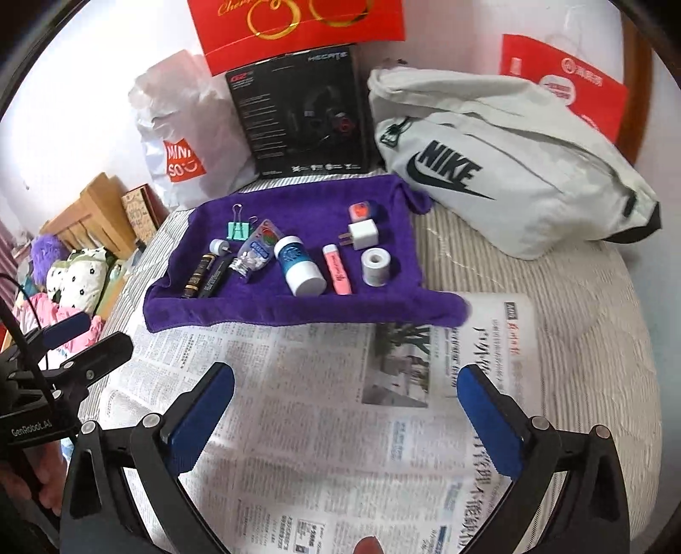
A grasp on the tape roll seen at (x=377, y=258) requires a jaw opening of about 28 millimeters.
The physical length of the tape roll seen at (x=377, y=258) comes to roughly 41 millimeters.
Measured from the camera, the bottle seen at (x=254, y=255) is 302 millimeters away.
